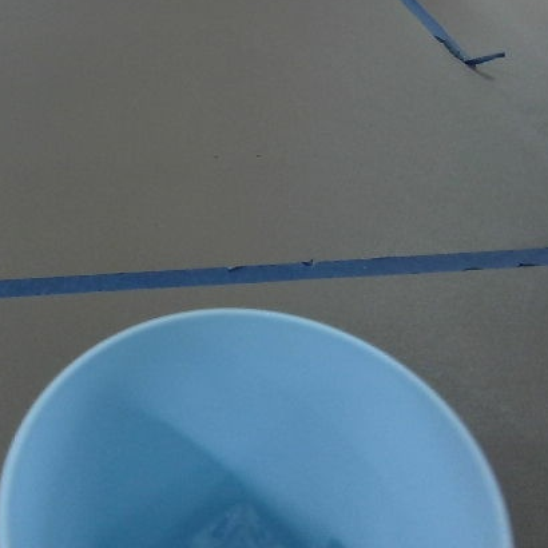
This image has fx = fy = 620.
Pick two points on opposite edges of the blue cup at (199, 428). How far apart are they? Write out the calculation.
Actual size ~ 9.0 cm
Edges: (20, 428), (464, 428)
Apparent size = 464 - 20 = 444 px
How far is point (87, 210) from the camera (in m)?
0.284
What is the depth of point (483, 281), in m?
0.248
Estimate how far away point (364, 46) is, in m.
0.405
